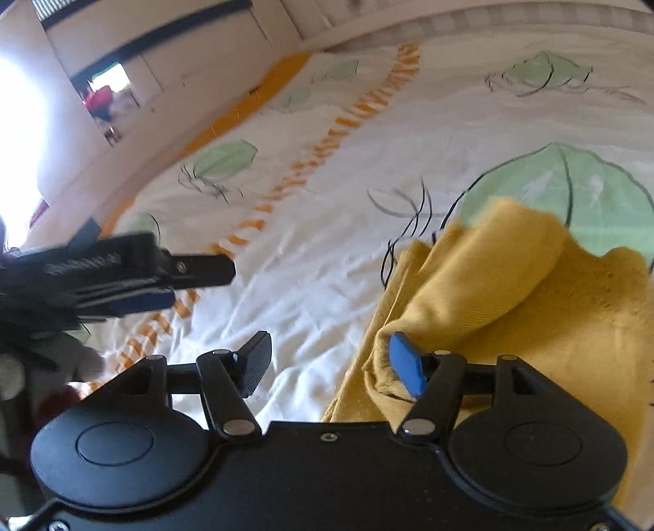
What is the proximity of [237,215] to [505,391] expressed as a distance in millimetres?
499

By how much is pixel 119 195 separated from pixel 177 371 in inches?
31.54

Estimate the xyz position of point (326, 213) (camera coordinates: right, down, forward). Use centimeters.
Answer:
(-0.6, -7.0, 37.9)

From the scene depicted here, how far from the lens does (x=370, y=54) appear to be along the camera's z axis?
78.6cm

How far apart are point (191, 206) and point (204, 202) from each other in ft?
0.09

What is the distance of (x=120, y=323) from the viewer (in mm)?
386

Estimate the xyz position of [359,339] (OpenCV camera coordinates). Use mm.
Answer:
(22, 55, 238)

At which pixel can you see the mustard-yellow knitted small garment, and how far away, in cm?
[510, 294], 14.0 cm

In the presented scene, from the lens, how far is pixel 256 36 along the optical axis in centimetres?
83.6

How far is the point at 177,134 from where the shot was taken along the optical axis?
2.439 feet

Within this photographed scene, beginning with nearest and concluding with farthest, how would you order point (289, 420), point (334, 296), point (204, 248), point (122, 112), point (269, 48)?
point (289, 420), point (334, 296), point (204, 248), point (122, 112), point (269, 48)

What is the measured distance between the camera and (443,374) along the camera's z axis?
0.08 m

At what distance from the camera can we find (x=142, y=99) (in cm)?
65.9

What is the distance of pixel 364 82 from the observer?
0.72 meters

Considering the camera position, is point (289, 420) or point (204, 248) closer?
point (289, 420)

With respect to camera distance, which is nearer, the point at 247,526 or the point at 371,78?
the point at 247,526

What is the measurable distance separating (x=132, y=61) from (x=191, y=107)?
0.26m

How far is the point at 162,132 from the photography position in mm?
713
